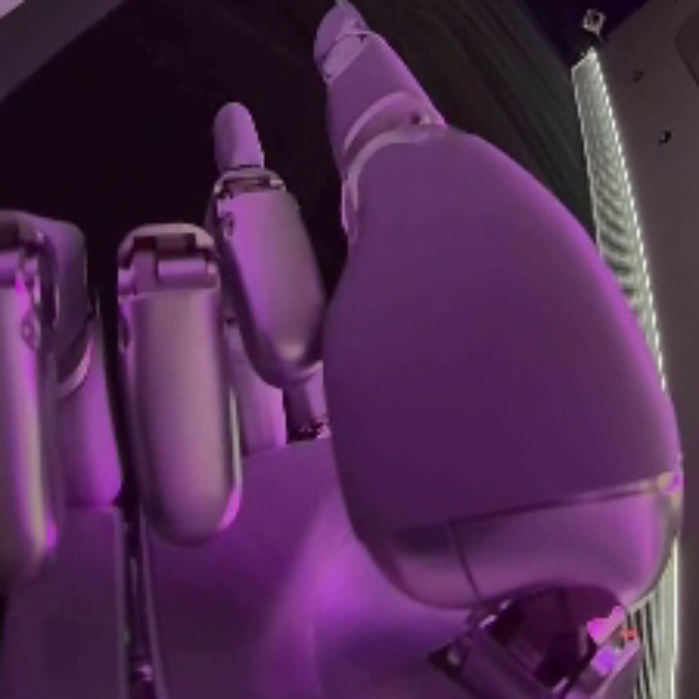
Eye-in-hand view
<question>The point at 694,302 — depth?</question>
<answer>4.5 feet</answer>
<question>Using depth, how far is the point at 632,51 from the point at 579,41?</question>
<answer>1.4 feet</answer>
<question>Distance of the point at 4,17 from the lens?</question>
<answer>0.6 feet</answer>
